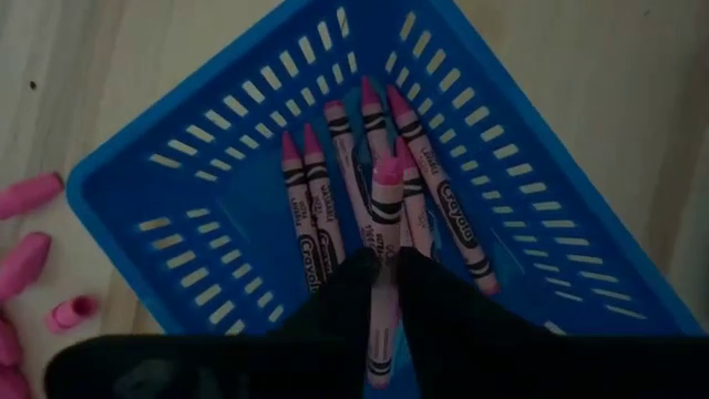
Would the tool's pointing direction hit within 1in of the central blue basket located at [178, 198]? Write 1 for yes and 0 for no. 0
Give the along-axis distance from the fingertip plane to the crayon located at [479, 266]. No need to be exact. The crayon located at [479, 266]: 3cm.
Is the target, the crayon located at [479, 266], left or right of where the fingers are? That's right.
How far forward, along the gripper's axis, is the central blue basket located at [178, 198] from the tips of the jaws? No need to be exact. 2cm more.
